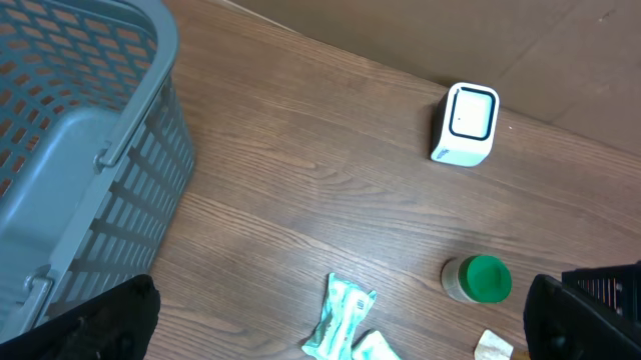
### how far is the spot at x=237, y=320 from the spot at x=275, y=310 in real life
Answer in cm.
Around 5.7 centimetres.

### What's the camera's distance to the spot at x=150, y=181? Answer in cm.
Around 36.5 centimetres.

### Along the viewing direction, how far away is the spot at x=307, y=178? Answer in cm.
It's about 56.0 centimetres away.

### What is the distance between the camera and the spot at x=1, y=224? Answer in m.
0.473 metres, roughly.

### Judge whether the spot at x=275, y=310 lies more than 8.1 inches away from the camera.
yes

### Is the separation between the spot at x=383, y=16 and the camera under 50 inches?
yes

